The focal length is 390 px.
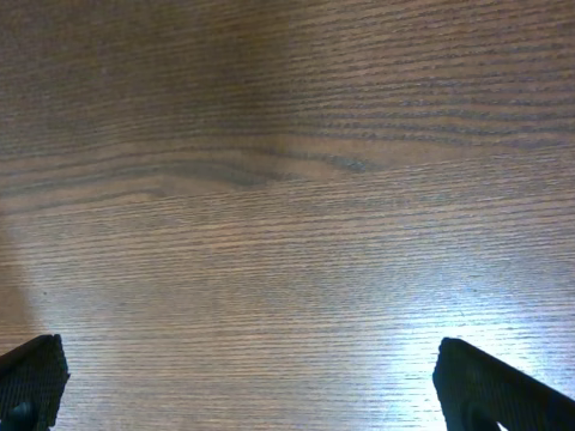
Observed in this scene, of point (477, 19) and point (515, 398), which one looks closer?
point (515, 398)

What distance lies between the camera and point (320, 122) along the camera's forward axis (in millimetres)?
176

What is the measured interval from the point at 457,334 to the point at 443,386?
102mm

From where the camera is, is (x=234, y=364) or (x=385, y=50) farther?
(x=234, y=364)

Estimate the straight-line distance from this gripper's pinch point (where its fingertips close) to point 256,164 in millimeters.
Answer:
104

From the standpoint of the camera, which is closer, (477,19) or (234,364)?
(477,19)

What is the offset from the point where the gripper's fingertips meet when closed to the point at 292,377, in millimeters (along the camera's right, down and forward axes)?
(13, 47, 102)

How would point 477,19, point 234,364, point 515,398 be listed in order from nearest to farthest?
point 515,398, point 477,19, point 234,364

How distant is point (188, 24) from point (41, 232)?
129 mm

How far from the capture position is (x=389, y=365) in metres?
0.193

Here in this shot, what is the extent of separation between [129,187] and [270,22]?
10.1 cm

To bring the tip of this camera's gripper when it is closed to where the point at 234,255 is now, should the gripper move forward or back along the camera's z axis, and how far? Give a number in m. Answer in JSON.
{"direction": "forward", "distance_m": 0.094}

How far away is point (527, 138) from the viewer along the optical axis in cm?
17.3

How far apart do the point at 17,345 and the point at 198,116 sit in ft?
0.538

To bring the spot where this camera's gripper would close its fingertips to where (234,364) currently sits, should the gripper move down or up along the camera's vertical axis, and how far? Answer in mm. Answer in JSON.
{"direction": "down", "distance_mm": 42}

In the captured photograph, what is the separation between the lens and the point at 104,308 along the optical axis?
19.6 cm

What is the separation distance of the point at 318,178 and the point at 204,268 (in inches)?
2.78

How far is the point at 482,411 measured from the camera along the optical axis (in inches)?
3.23

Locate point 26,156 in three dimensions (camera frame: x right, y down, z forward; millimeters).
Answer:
(-134, -30, 186)

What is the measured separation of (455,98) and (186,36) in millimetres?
122

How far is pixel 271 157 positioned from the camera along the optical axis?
0.180 m

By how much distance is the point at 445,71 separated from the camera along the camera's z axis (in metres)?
0.171

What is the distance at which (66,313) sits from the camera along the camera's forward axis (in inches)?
7.79

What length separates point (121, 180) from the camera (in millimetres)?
185

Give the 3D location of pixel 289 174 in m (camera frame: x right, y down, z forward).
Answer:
(0.000, -0.019, 0.180)

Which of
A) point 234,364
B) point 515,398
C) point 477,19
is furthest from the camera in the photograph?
point 234,364

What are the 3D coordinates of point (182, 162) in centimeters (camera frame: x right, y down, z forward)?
(-5.0, -2.6, 18.2)
